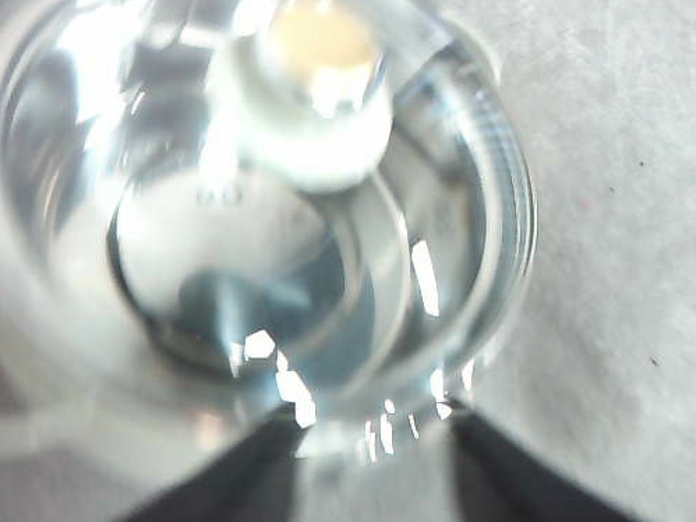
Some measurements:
| the lid at pixel column 240, row 204 depth from viewpoint (inches) | 14 |
| distant one of point column 172, row 304, point column 537, row 81 | point column 537, row 81 |
| farthest of point column 504, row 221 and point column 682, row 137 | point column 682, row 137 |
| distance camera to point column 59, row 110 (inches) | 11 |
| camera-to-point column 663, row 39 distance (inches) | 26 |
